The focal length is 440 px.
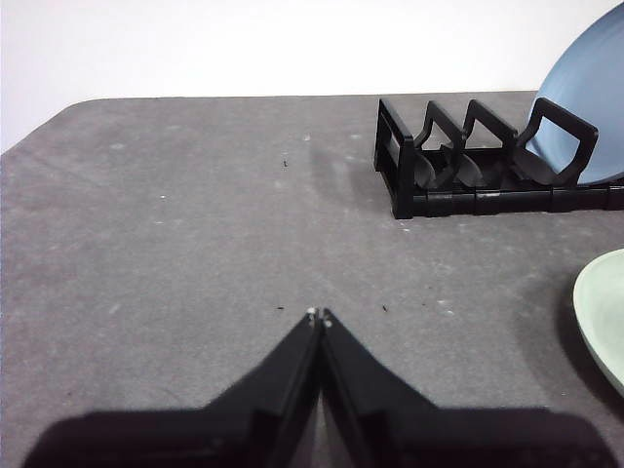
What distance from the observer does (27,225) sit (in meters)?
0.396

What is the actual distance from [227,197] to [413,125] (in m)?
0.310

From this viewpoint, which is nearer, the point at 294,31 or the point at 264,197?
the point at 264,197

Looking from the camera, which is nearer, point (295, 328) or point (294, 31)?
point (295, 328)

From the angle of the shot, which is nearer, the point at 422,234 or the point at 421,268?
the point at 421,268

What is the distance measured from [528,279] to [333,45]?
1.728 ft

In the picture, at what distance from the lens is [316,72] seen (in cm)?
73.5

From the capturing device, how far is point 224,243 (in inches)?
14.70

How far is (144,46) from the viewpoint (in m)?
0.698

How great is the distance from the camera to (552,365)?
26.6 cm

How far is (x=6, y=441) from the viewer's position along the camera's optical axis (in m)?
0.224

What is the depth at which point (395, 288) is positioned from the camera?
325mm

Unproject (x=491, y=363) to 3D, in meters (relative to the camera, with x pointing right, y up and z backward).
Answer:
(0.104, -0.077, -0.267)

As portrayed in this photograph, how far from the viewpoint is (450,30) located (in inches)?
28.05

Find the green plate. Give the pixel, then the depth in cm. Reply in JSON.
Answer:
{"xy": [604, 312], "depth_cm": 28.6}

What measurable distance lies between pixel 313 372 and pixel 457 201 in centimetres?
32.9

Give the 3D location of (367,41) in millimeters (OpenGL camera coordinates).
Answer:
(77, 311, -715)

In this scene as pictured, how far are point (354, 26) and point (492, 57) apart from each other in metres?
0.237
